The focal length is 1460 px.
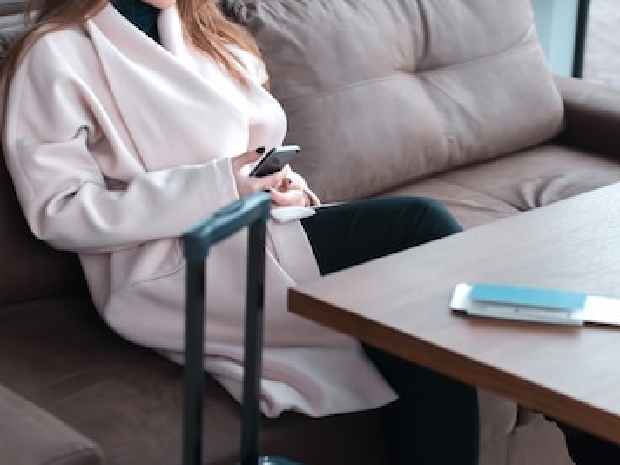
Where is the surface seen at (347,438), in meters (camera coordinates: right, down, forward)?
(0.05, 0.30, 2.13)

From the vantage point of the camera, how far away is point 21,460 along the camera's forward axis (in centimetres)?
170

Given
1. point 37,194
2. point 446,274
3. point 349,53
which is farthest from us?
point 349,53

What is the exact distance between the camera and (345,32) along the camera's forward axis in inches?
109

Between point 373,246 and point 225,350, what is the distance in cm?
30

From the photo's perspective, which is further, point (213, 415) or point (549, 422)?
point (549, 422)

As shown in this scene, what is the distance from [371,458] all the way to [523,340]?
615 mm

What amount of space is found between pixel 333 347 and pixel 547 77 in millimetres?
1213

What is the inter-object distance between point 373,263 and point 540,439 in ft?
2.40

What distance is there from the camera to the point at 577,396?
1.50 metres

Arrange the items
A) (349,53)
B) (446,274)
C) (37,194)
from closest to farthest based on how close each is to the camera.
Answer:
(446,274), (37,194), (349,53)

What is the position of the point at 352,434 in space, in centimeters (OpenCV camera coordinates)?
(6, 30, 214)

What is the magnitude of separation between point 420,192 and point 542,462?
649 millimetres

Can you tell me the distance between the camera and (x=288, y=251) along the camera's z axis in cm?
225

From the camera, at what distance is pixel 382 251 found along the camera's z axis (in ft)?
7.53

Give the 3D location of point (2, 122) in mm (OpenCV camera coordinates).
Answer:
(-457, -163, 2183)

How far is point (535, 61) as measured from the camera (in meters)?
3.13

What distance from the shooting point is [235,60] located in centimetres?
246

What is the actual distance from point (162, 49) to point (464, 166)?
960 mm

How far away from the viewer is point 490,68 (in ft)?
9.96

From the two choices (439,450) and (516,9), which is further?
(516,9)

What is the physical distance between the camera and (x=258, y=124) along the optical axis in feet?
7.95

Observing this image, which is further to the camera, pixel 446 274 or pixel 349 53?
pixel 349 53
